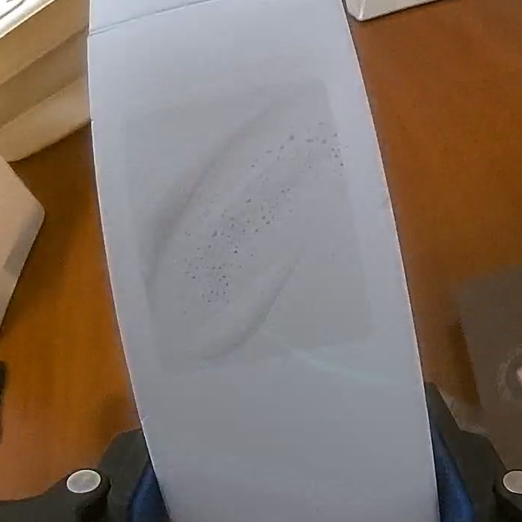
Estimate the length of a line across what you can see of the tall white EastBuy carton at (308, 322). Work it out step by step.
Physical size: about 5.8 cm
Opposite edges: (125, 357), (410, 304)
Apparent size = sqrt((410 - 125)^2 + (357 - 304)^2) = 290 px
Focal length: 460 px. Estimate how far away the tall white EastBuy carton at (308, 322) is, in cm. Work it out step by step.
Depth = focal length * physical size / apparent size = 460 * 5.8 / 290 = 9.2 cm
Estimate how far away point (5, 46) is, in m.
0.380
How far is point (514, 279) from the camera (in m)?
0.243
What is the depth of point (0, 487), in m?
0.289
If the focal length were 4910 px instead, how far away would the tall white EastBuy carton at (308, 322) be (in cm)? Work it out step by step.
Depth = focal length * physical size / apparent size = 4910 * 5.8 / 290 = 98.2 cm
